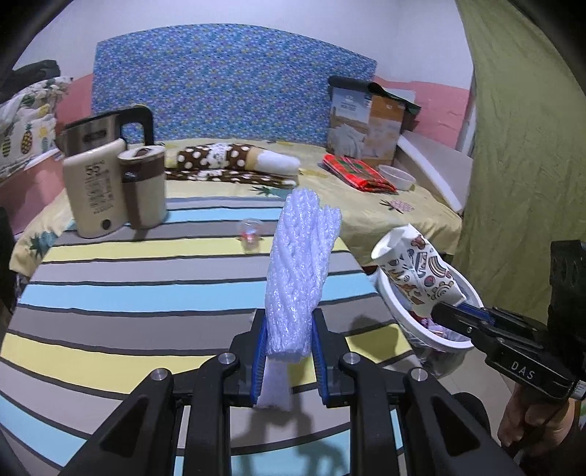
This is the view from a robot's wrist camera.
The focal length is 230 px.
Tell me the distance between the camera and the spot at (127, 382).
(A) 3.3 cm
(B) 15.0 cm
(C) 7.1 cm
B
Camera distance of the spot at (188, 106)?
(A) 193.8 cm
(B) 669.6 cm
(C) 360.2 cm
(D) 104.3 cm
D
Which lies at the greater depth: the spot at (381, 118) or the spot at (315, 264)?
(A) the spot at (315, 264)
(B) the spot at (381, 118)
B
